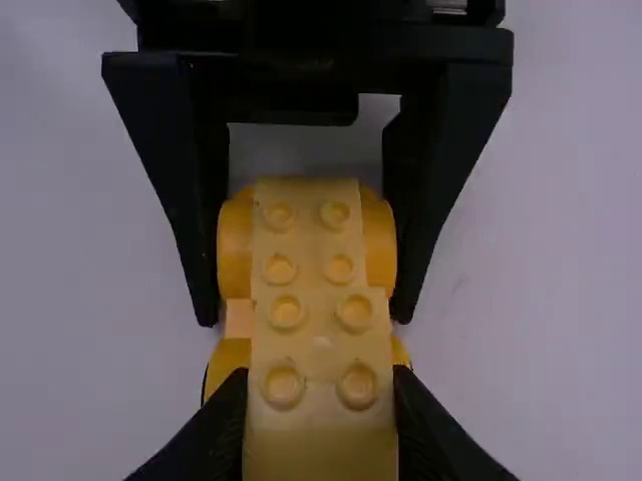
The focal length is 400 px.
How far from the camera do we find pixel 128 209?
158 mm

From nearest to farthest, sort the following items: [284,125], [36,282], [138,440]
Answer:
[138,440], [36,282], [284,125]

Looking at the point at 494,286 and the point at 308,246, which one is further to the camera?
the point at 494,286

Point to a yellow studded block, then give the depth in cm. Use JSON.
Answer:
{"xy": [321, 441], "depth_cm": 8.1}

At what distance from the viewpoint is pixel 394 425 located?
8.3 centimetres

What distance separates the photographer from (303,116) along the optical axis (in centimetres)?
14.0

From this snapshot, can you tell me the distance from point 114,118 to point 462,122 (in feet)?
0.499

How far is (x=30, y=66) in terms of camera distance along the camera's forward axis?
18.8 cm

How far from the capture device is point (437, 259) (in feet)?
0.496

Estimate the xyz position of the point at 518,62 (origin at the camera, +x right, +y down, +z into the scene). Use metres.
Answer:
(0.097, -0.091, 0.194)

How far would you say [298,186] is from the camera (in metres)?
0.115

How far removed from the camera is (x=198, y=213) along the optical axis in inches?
4.26

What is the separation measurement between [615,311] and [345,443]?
0.401 feet

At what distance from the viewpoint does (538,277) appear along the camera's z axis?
149 millimetres

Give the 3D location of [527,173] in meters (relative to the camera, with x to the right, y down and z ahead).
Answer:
(0.088, -0.031, 0.167)

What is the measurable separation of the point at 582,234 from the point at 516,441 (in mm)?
85

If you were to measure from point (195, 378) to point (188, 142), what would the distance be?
79mm

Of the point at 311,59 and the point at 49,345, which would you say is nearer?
the point at 311,59
